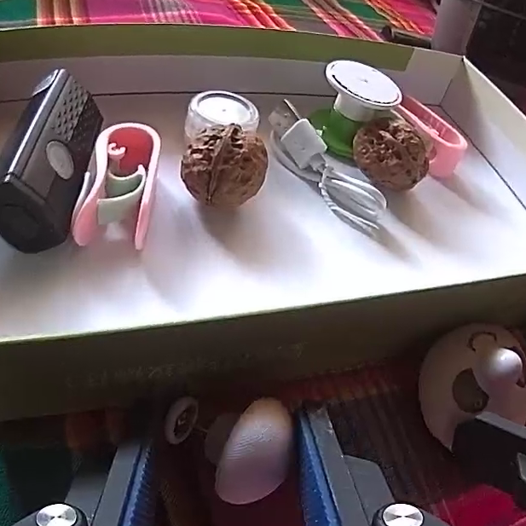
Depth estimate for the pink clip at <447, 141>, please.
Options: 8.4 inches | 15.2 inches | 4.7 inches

8.4 inches

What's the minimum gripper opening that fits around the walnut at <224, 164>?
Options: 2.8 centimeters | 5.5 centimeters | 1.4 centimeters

2.8 centimeters

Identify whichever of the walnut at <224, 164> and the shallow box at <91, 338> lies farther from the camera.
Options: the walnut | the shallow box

the walnut

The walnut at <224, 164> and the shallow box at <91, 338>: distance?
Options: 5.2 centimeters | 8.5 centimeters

8.5 centimeters

